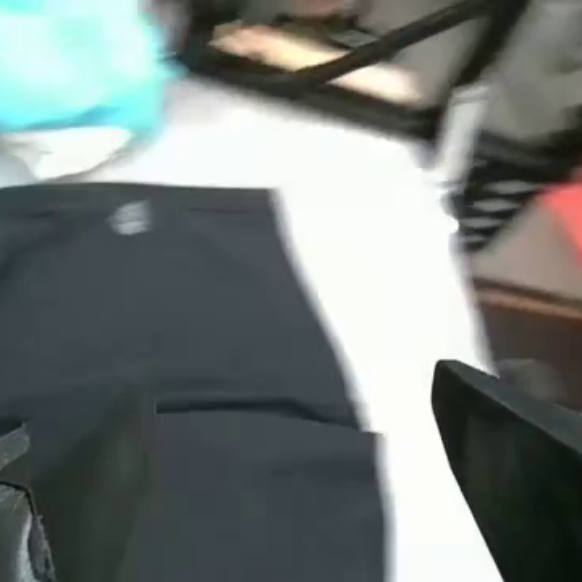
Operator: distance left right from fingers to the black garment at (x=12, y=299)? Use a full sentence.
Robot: Relative to the jaws, the side-to-side position of the black garment at (x=12, y=299) is 208 millimetres to the left.
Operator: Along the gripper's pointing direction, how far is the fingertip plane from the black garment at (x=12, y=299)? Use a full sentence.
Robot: In the pointing direction, the distance still to close between the jaws and the black garment at (x=12, y=299) is 314 millimetres.
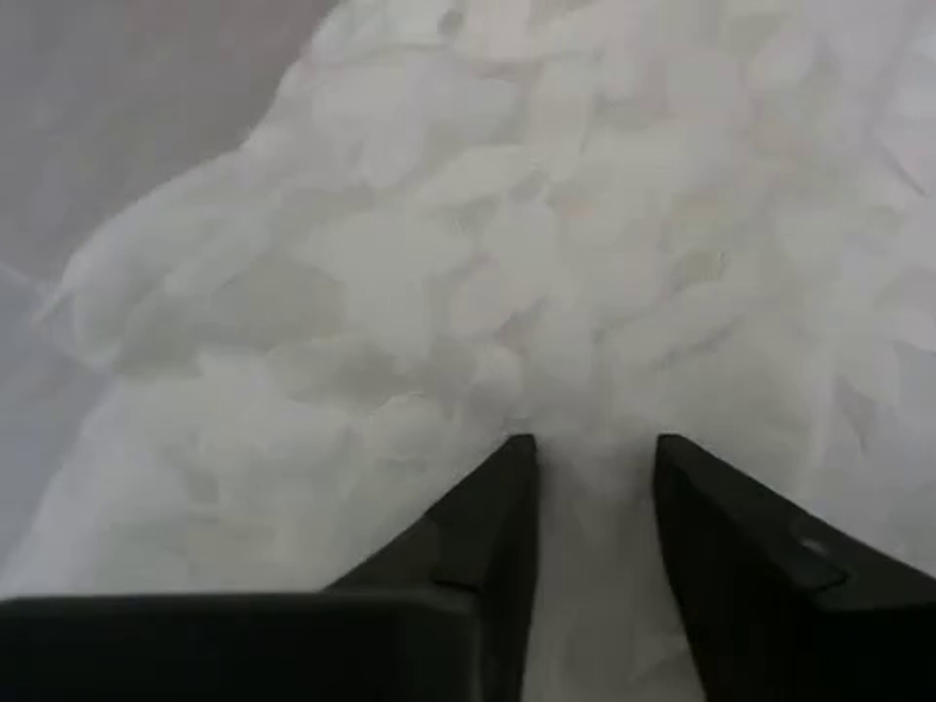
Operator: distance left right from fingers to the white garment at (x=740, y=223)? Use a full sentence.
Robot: Relative to the jaws, the side-to-side position of the white garment at (x=740, y=223) is 30 millimetres to the right.
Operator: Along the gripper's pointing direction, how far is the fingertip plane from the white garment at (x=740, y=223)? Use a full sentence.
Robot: In the pointing direction, the distance still to close between the jaws and the white garment at (x=740, y=223) is 31 millimetres.
